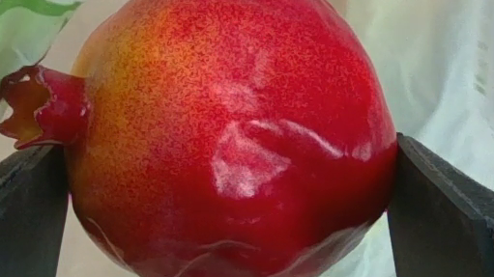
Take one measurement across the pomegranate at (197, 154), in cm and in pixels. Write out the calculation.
Actual size ≈ 6.4 cm
Edge pixels: (84, 228), (362, 47)
Size in pixels = √((362 - 84)² + (228 - 47)²) = 332 px
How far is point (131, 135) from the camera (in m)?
0.11
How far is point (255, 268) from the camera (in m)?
0.11
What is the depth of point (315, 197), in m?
0.11
